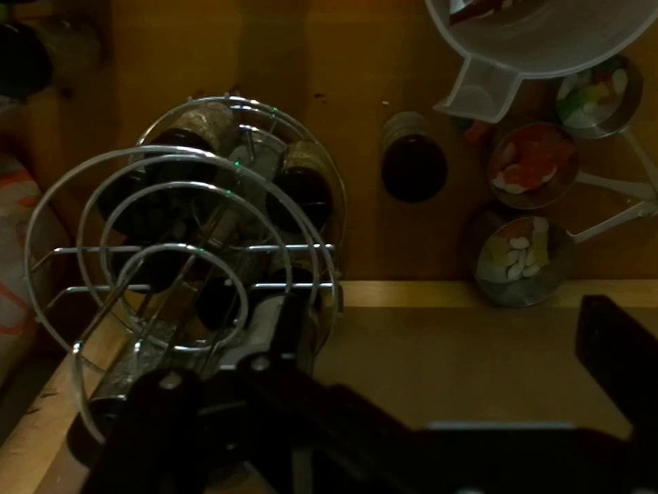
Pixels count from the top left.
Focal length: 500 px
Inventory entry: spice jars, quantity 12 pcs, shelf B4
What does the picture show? A dim view from a gripper camera of a round wire rack holding dark-capped jars, with metal measuring cups of colourful candy-like pieces and a translucent plastic container nearby.
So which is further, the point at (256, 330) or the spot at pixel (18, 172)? The spot at pixel (18, 172)
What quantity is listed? 12 pcs
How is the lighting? Dim and underexposed
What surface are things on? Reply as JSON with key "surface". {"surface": "brown wood"}
